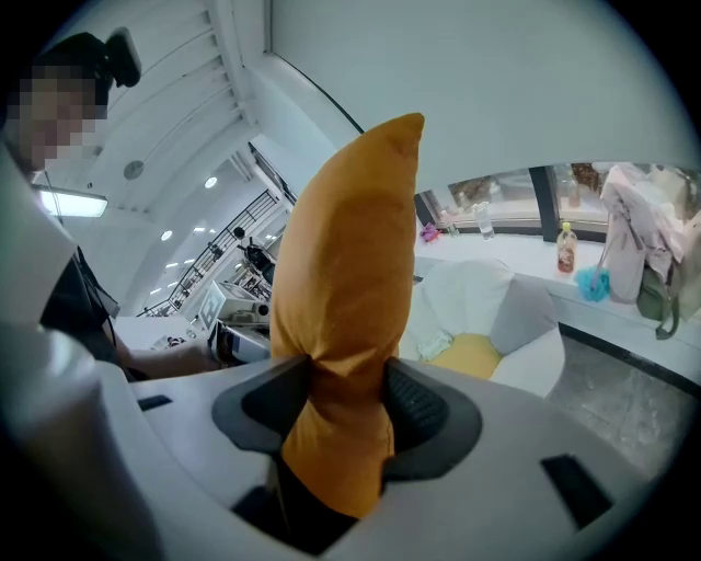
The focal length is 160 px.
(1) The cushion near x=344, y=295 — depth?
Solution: 9.4 centimetres
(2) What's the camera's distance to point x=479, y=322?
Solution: 68.8 centimetres
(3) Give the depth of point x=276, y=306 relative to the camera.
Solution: 11.1 centimetres
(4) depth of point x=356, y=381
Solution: 9.2 centimetres
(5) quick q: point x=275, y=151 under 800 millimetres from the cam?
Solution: nope
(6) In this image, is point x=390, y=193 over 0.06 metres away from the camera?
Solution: yep
